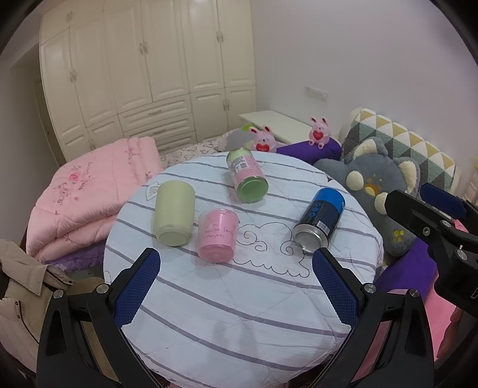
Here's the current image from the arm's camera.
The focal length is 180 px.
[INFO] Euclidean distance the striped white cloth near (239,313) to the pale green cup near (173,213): 18.7 cm
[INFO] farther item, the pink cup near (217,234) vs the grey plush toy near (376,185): The grey plush toy
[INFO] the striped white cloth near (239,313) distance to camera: 21.3 cm
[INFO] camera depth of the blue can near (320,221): 25.4 cm
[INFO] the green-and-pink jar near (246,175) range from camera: 35.6 cm
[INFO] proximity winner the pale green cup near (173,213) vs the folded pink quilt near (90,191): The pale green cup
